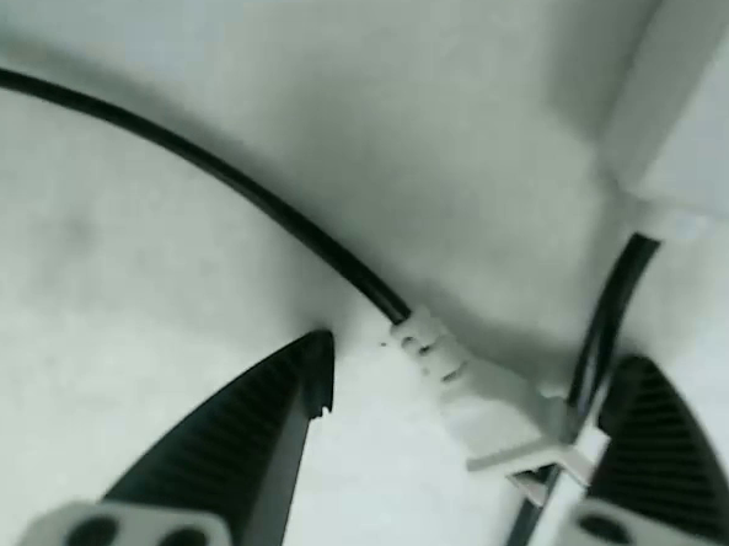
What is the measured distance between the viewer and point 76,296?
0.410 feet

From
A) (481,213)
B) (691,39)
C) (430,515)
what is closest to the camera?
(691,39)

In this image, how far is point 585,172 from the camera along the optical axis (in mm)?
100

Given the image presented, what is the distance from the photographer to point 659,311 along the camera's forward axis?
11.1 cm

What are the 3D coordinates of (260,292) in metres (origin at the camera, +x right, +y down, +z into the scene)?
(-0.022, 0.004, 0.119)

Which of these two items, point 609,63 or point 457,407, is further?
point 457,407

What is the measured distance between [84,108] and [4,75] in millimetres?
15

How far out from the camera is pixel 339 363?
4.96 inches

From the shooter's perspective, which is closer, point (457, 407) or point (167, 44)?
point (167, 44)

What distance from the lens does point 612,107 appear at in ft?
0.315

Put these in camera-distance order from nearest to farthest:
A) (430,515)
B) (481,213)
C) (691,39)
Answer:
1. (691,39)
2. (481,213)
3. (430,515)

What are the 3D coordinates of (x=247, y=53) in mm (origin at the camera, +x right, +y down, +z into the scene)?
(-20, -38, 98)

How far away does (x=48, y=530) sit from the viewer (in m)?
0.072

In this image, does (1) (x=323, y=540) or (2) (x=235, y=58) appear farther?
(1) (x=323, y=540)

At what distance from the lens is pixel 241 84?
10.0cm

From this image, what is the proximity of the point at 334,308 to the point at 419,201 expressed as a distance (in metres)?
0.030

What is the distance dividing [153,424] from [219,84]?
0.086 meters

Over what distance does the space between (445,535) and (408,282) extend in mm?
76

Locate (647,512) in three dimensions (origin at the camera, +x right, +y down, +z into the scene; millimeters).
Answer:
(41, 34, 79)

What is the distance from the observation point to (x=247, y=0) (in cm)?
9.4

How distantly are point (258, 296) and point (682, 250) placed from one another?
0.279ft

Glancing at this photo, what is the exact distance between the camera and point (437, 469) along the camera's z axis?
0.137 metres

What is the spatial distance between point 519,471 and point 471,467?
1.1 centimetres
